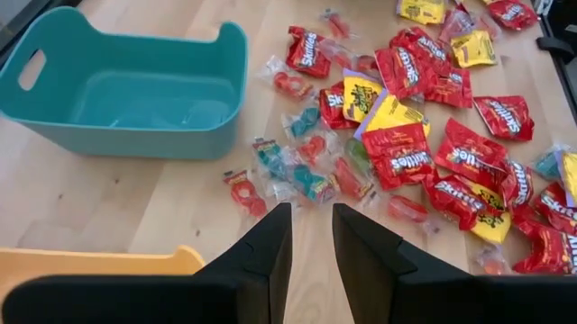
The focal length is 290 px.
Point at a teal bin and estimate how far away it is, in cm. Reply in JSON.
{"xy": [135, 95], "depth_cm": 34.4}
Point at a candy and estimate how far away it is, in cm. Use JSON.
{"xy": [395, 144], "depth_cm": 33.3}
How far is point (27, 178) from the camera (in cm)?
28.5
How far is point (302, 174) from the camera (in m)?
0.305
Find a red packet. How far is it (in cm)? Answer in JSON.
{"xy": [503, 111], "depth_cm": 38.7}
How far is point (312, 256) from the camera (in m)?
0.281
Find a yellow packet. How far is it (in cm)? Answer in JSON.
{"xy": [473, 50], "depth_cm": 43.4}
